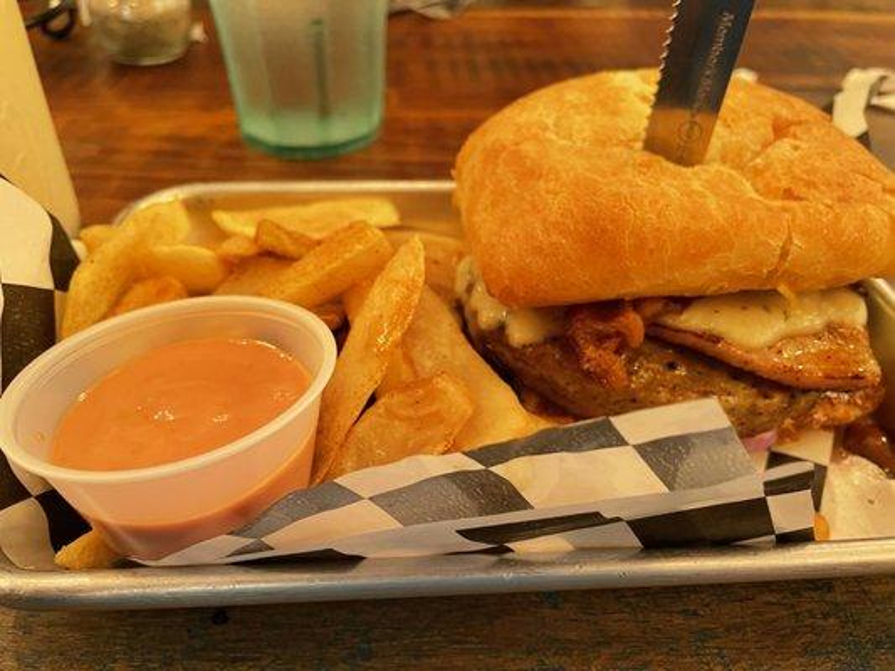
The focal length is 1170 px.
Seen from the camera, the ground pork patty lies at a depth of 32.2 cm.
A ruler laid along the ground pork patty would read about 11.0 cm.
